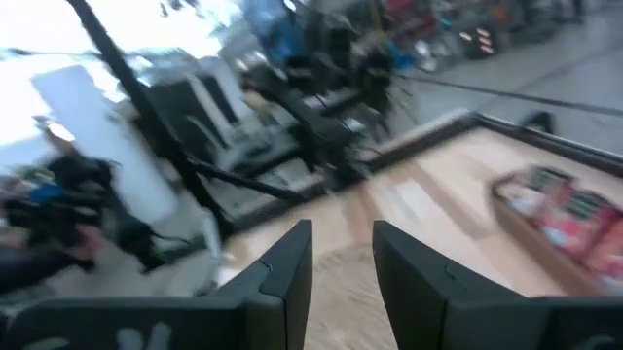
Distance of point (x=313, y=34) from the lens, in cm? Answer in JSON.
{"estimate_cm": 59.4}
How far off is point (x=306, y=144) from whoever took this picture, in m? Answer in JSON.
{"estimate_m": 1.204}
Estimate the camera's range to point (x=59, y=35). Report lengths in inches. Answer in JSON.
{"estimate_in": 143.3}
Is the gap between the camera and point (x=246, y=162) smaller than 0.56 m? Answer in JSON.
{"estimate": false}
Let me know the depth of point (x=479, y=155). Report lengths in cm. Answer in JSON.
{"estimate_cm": 67.9}
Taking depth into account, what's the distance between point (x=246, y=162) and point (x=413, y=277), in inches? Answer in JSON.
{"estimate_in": 45.5}
